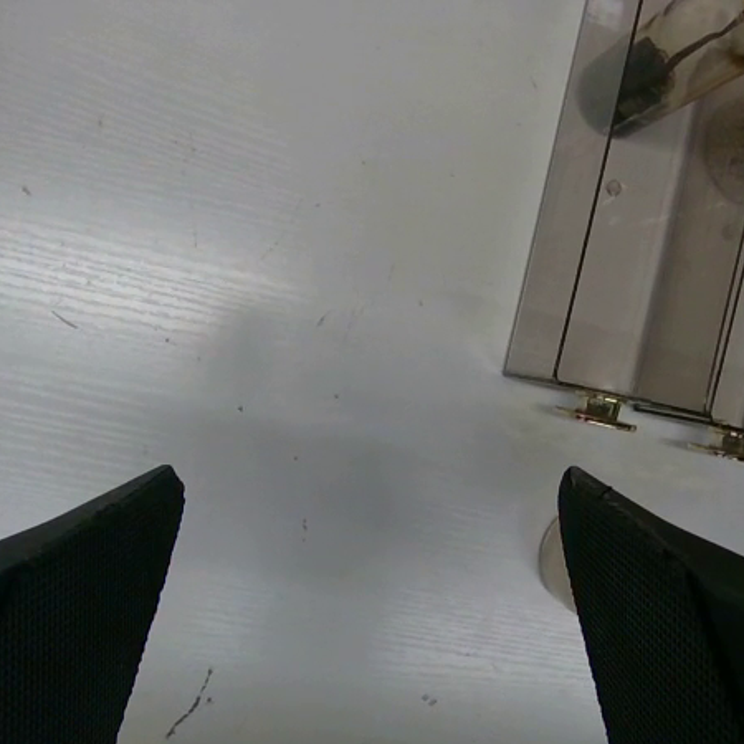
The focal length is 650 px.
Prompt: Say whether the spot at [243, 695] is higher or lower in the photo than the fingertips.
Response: The spot at [243, 695] is lower in the photo.

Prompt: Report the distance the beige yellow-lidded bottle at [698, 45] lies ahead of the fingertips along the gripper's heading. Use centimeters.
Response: 19.9 cm or so.

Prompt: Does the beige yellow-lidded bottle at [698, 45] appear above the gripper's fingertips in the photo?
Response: Yes.

